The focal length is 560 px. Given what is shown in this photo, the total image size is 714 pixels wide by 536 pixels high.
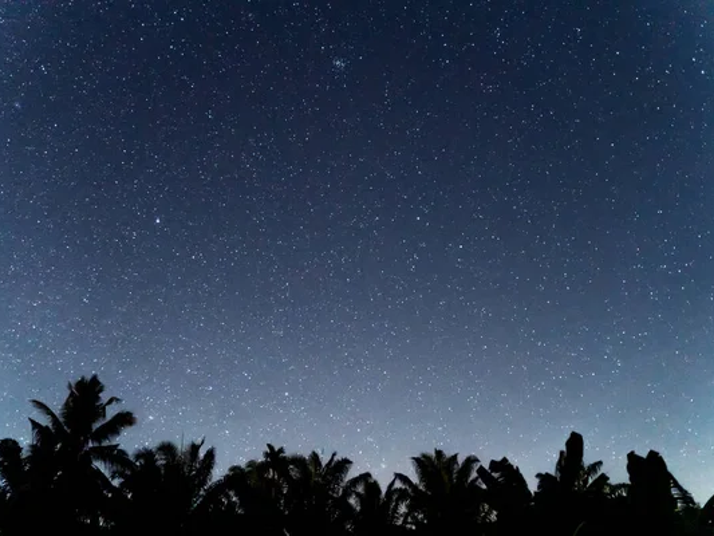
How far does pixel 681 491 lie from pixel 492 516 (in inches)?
667

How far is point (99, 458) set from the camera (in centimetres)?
2299

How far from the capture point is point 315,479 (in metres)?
26.3

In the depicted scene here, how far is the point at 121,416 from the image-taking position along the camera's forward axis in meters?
23.5

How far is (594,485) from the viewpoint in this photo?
21.6 m

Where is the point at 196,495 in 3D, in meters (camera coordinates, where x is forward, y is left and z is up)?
(23.14, 6.75, -9.49)

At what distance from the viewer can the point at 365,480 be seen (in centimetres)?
2686

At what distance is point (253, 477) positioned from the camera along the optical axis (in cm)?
2539

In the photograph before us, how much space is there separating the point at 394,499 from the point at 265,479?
254 inches

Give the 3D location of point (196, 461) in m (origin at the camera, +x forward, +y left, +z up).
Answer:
(23.63, 6.90, -8.26)

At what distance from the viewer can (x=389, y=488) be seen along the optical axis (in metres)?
27.5

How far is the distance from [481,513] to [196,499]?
1329 cm

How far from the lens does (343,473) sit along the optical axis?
26.5m

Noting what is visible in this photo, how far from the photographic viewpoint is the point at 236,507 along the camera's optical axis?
24.1 metres

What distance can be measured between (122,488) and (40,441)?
3.80 metres

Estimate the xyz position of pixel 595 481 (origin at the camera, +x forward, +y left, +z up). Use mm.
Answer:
(21858, -9233, -8269)

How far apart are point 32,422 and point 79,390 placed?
6.83ft
